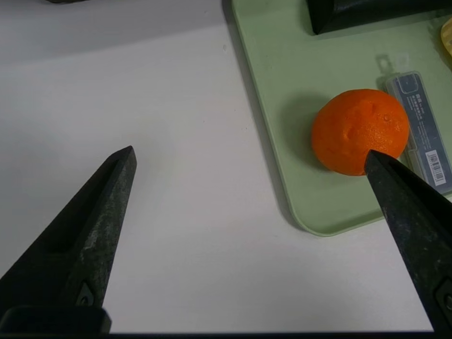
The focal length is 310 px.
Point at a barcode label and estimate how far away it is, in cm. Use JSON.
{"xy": [437, 173], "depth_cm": 29.9}
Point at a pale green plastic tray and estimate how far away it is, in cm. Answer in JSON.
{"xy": [308, 66], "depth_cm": 30.8}
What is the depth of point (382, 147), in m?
0.23
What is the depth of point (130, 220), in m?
0.27
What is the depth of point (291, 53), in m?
0.31
